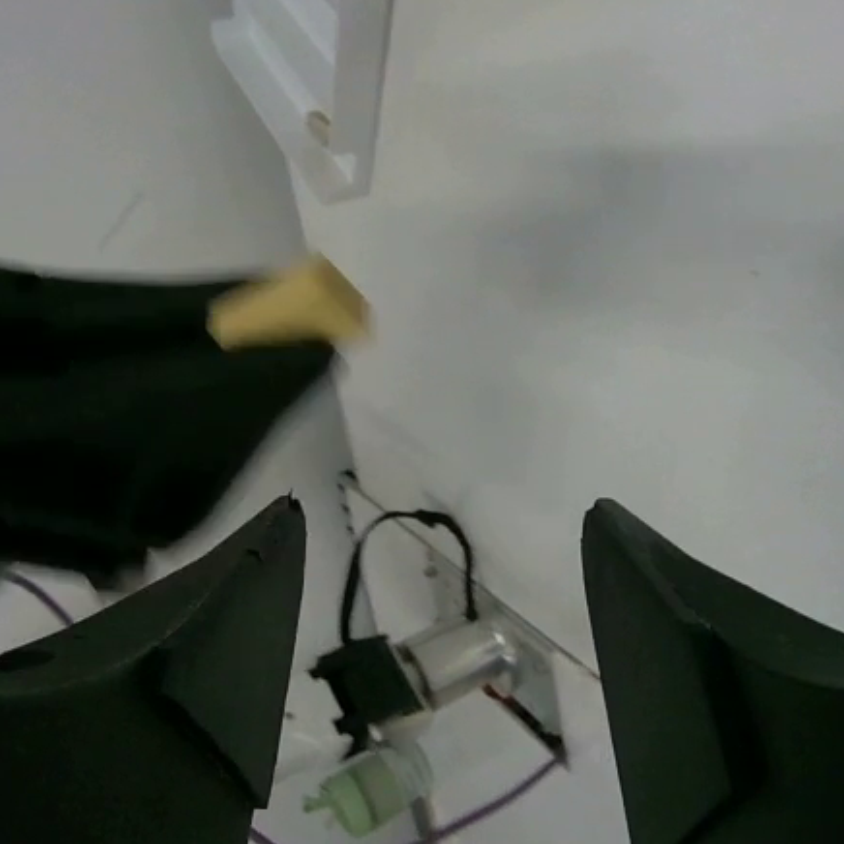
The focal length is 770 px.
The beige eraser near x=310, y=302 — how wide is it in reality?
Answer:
1.7 cm
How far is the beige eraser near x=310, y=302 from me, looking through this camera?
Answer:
17.9 cm
